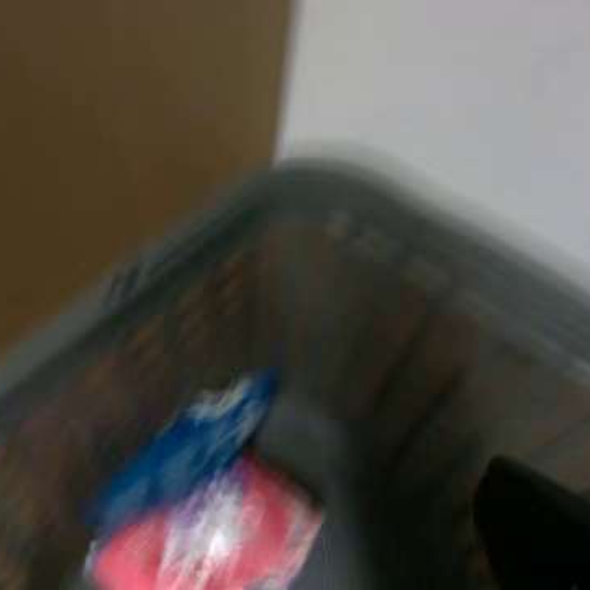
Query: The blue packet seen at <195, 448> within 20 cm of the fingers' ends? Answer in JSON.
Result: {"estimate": false}
